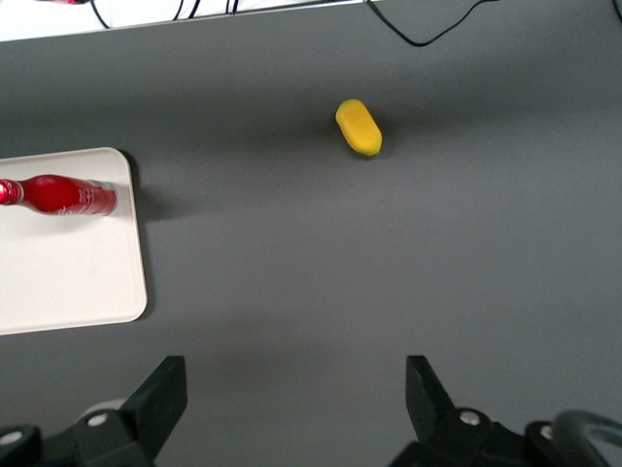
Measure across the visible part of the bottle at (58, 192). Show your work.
Physical size ≈ 4.8 cm
Opposite edges: (58, 175), (58, 214)
Size in pixels = 214 − 175 = 39 px
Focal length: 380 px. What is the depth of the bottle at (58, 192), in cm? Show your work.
Distance from the camera = focal length × physical size / size in pixels = 380 × 4.8 / 39 = 46.8 cm
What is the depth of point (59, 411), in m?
0.587
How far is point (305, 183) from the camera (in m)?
0.567
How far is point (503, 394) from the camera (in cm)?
58.2
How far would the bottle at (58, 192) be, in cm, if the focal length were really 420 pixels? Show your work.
Distance from the camera = focal length × physical size / size in pixels = 420 × 4.8 / 39 = 51.7 cm
